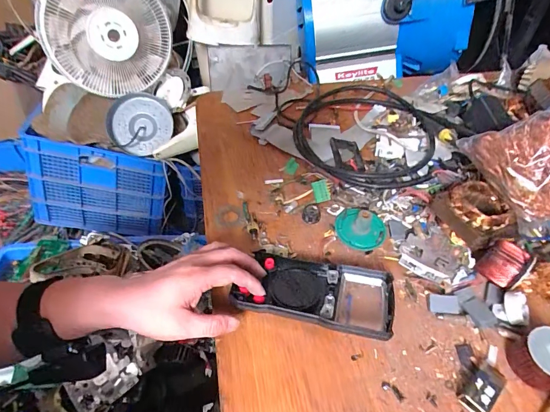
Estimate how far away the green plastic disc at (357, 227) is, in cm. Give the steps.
Endpoints: (334, 229), (386, 229)
True span ≈ 7.1 cm
Span in pixels = 386 - 334 = 52 px
Focal length ≈ 350 px
Depth = focal length · true span / span in pixels = 350 · 7.1 / 52 = 47.8 cm
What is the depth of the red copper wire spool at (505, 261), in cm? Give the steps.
Endpoints: (520, 246), (490, 282)
True span ≈ 5.6 cm
Span in pixels = √((520 - 490)² + (282 - 246)²) = 47 px
Depth = focal length · true span / span in pixels = 350 · 5.6 / 47 = 41.7 cm
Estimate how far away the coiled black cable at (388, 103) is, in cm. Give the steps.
Endpoints: (301, 113), (432, 176)
True span ≈ 25.0 cm
Span in pixels = √((432 - 301)² + (176 - 113)²) = 145 px
Depth = focal length · true span / span in pixels = 350 · 25.0 / 145 = 60.3 cm
